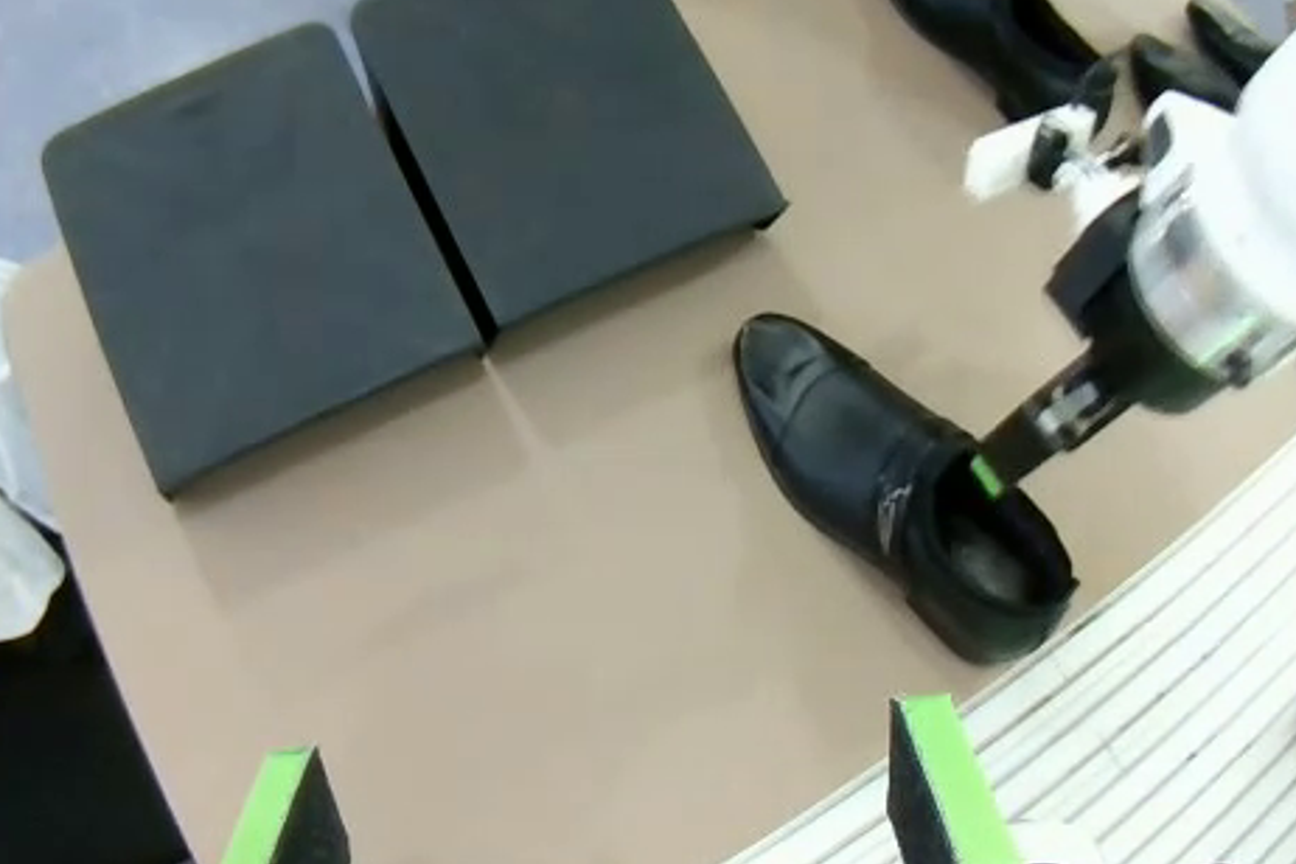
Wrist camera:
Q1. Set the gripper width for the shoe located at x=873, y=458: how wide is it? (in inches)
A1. 3.9

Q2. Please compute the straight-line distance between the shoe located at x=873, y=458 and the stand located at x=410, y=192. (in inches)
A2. 13.2

